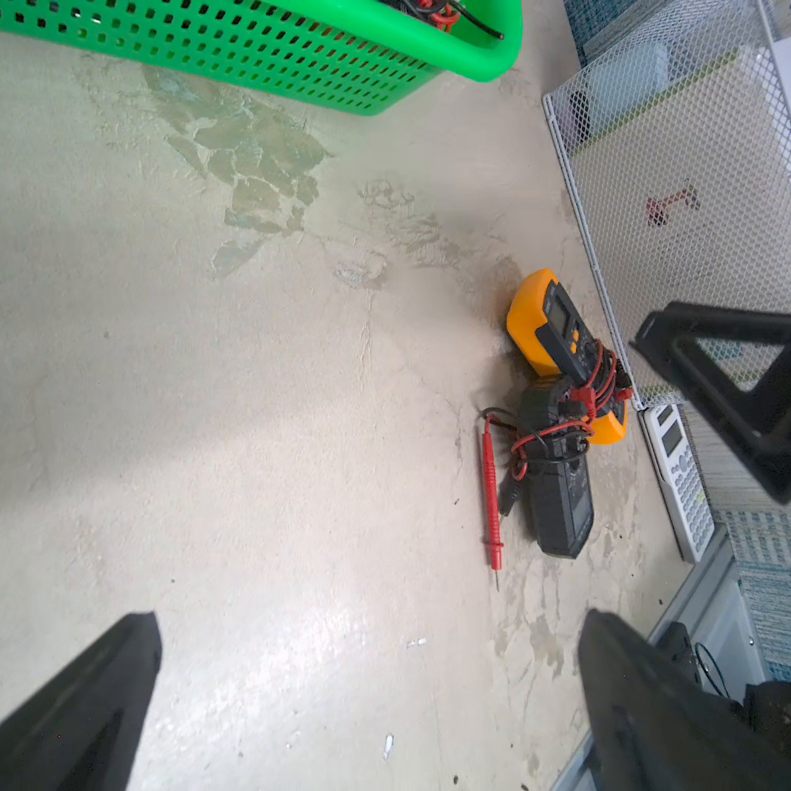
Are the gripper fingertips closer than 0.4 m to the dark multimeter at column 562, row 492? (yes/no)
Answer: yes
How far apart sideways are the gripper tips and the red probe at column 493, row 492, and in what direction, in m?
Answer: right 0.09 m
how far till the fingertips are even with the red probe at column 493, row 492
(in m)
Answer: 0.18 m
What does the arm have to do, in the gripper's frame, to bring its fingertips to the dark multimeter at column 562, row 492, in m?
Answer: right 0.13 m, then down 0.11 m, then forward 0.18 m
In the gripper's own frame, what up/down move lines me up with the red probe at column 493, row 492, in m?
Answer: down 0.12 m
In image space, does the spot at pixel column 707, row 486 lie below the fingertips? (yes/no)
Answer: no
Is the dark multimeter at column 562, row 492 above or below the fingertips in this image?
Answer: above
